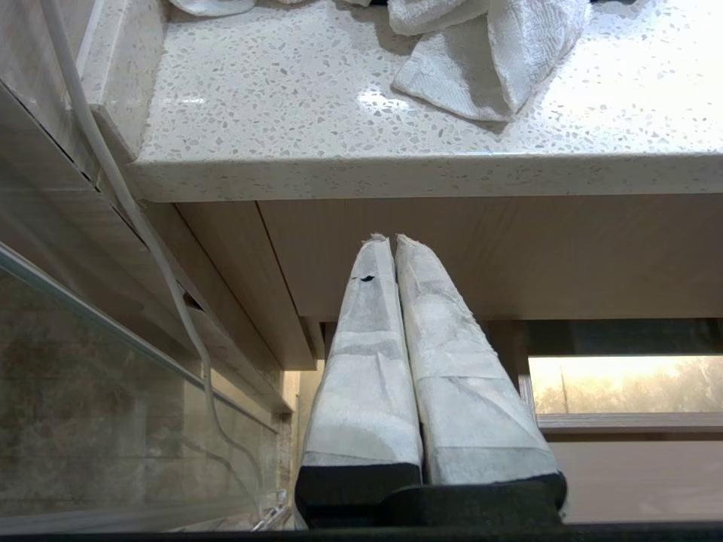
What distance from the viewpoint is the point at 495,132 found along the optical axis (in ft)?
0.86

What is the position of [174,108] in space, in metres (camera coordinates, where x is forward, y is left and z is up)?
(0.267, 0.104, 0.090)

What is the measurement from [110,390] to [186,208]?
0.440 ft

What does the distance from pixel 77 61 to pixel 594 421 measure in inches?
26.68

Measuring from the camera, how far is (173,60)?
28.2 cm

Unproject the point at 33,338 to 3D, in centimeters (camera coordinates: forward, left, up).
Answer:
(24.6, 17.2, -3.6)

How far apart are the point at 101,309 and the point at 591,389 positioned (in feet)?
2.52

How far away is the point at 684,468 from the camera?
72.7 centimetres

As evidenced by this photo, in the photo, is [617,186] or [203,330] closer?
[617,186]

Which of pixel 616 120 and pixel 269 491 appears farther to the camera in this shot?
pixel 269 491

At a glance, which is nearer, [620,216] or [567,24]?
[567,24]

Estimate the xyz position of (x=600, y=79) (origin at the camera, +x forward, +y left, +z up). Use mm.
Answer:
(280, -135, 108)

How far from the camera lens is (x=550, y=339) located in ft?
2.77

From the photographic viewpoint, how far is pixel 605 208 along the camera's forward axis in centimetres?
35.5

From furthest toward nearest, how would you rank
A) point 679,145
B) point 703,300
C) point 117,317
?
point 703,300, point 117,317, point 679,145

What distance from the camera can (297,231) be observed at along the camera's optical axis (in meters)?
0.38

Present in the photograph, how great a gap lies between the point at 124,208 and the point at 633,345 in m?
0.85

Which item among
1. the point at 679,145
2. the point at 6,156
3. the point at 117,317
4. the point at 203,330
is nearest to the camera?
the point at 6,156

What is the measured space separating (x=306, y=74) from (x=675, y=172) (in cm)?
21.5

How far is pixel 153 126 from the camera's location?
0.26m

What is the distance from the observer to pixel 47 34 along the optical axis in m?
0.20

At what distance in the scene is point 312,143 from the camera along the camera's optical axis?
258 millimetres

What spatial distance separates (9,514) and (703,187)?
40.6cm
